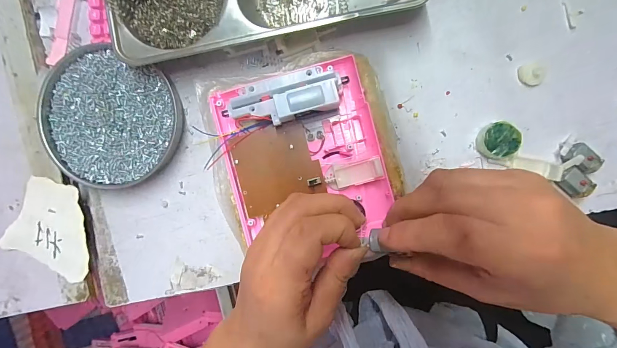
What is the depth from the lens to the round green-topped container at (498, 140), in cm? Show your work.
Edge pixels: (475, 140), (522, 140)
Real size across the view ~ 4.4 cm
Size in pixels = 522 - 475 = 47 px
Focal length ~ 320 px
Depth = focal length * real size / size in pixels = 320 * 4.4 / 47 = 30.0 cm
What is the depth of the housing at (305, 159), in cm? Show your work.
Edge pixels: (324, 55), (368, 228)
Real size across the view ~ 15.1 cm
Size in pixels = sqrt((368 - 324)**2 + (228 - 55)**2) = 179 px
Depth = focal length * real size / size in pixels = 320 * 15.1 / 179 = 27.0 cm
